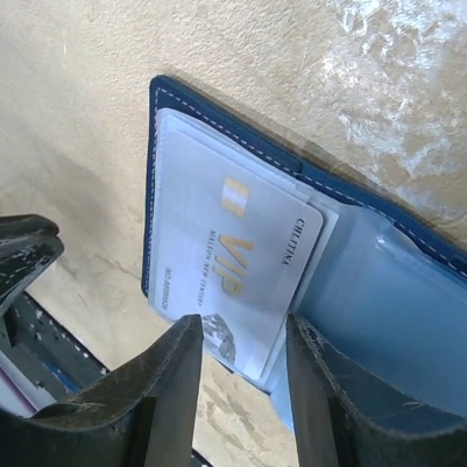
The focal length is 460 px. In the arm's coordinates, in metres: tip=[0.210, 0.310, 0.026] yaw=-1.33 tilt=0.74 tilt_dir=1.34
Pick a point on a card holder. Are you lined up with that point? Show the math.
Card holder: pixel (437, 324)
Going straight down, the gripper lands at: (256, 313)
Offset right in the picture ≈ 0.056 m
Offset up in the picture ≈ 0.024 m (measured in the arm's xy plane; from this camera angle, the point appears below the landing spot)
Picture right, in the arm's axes = (cos(yaw), sin(yaw)) = (cos(-1.33), sin(-1.33)) = (0.238, -0.971)
Picture up, in the arm's axes = (-sin(yaw), cos(yaw)) = (0.971, 0.238)
Move = offset right × picture right + offset up × picture up = 0.056 × (0.238, -0.971) + 0.024 × (0.971, 0.238) = (0.037, -0.049) m
New position = tip + move = (0.210, 0.310) + (0.037, -0.049) = (0.247, 0.261) m
Distance to move = √(0.037² + (-0.049)²) = 0.061 m
Lined up (within 0.02 m)? 0.061 ≥ 0.02, so no
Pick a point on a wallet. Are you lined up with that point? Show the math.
Wallet: pixel (257, 239)
Going straight down, the gripper lands at: (256, 313)
Offset right in the picture ≈ 0.002 m
Offset up in the picture ≈ 0.029 m
Picture right, in the arm's axes = (cos(yaw), sin(yaw)) = (cos(-1.33), sin(-1.33)) = (0.238, -0.971)
Picture up, in the arm's axes = (-sin(yaw), cos(yaw)) = (0.971, 0.238)
Move = offset right × picture right + offset up × picture up = 0.002 × (0.238, -0.971) + 0.029 × (0.971, 0.238) = (0.029, 0.005) m
New position = tip + move = (0.210, 0.310) + (0.029, 0.005) = (0.239, 0.315) m
Distance to move = √(0.029² + 0.005²) = 0.029 m
Lined up (within 0.02 m)? 0.029 ≥ 0.02, so no
